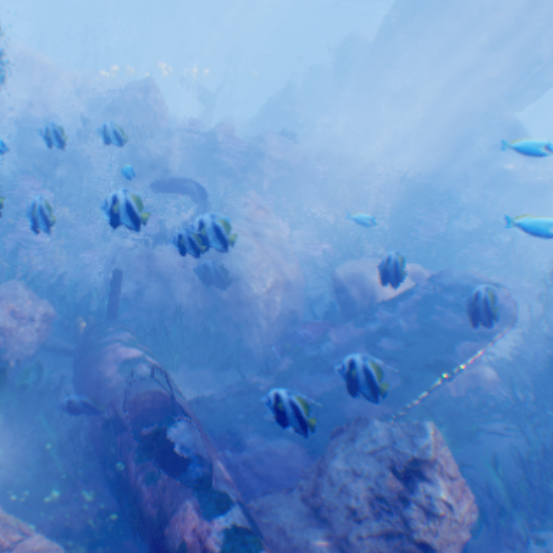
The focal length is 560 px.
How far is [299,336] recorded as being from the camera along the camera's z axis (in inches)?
479

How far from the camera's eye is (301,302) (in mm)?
13549

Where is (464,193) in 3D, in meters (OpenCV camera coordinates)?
(8.55, -4.10, 28.49)

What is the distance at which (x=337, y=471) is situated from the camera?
252 inches

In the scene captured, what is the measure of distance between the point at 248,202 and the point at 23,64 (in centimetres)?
1776

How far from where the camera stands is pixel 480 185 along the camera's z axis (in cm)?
2928

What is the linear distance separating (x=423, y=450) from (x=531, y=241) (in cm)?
2230

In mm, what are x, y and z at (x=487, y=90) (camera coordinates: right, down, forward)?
(10162, -9455, 29661)

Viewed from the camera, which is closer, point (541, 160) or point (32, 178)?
point (32, 178)

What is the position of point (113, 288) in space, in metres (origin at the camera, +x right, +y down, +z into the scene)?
(-3.21, 0.22, 10.59)

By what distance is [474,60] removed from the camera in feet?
94.5

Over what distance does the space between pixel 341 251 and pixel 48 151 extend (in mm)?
12017

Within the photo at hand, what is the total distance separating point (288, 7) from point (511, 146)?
204 feet

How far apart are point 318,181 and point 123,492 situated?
684 inches

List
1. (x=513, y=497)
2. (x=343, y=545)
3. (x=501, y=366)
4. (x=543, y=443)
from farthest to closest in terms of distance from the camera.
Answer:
(x=501, y=366) → (x=543, y=443) → (x=513, y=497) → (x=343, y=545)

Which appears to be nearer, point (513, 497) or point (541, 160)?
point (513, 497)

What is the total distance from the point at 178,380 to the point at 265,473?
135 inches

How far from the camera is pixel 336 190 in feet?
70.2

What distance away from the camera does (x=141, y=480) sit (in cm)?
605

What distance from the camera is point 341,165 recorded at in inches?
950

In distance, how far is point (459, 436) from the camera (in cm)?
1030

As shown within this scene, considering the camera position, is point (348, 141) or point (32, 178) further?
point (348, 141)

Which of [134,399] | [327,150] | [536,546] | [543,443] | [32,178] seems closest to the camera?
[134,399]
